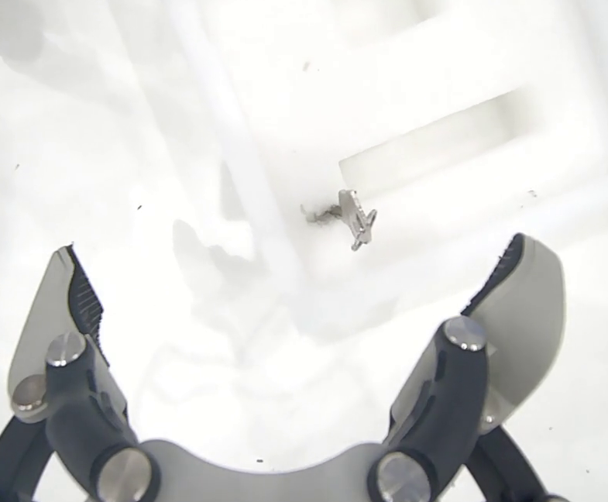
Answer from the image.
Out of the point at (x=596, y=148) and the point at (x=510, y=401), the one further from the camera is the point at (x=596, y=148).
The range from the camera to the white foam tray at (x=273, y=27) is 16.8 centimetres.
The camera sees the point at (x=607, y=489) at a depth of 26.0 centimetres.
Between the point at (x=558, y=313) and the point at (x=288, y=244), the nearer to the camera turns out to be the point at (x=558, y=313).
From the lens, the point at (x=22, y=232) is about 20.7 centimetres away.
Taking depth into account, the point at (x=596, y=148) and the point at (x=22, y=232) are 32.4 centimetres apart.
